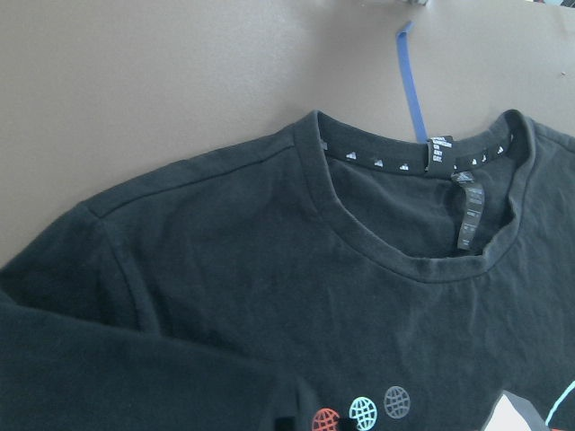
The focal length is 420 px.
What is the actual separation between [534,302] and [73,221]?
11.99 inches

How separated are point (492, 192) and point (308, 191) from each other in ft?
0.504

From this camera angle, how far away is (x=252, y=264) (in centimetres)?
23.5

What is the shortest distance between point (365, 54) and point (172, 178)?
174mm

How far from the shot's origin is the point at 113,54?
9.39 inches

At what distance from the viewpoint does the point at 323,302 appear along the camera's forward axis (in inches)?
9.59

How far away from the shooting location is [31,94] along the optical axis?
8.55 inches

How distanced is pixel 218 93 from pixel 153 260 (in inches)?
4.32

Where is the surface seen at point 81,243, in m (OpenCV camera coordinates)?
(-0.101, 0.013, 0.203)

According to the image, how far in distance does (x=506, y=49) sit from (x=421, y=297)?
0.248m

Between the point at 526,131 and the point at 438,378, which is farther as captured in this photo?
the point at 526,131

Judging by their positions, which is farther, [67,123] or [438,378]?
[438,378]

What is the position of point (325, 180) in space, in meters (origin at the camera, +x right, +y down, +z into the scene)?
(0.023, -0.023, 0.253)

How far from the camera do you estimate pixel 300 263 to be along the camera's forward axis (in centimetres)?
24.5

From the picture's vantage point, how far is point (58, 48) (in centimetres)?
22.8

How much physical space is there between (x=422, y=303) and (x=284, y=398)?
10.7 cm

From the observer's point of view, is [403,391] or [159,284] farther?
[403,391]

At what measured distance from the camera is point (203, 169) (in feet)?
0.775

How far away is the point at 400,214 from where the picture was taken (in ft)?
0.912

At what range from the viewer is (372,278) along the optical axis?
0.258m

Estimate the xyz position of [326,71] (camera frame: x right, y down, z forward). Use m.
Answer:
(0.027, -0.102, 0.290)

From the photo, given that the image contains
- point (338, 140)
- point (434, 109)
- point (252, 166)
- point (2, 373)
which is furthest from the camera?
point (434, 109)

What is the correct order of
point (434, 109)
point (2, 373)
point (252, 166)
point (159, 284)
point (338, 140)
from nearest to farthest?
point (2, 373) < point (159, 284) < point (252, 166) < point (338, 140) < point (434, 109)
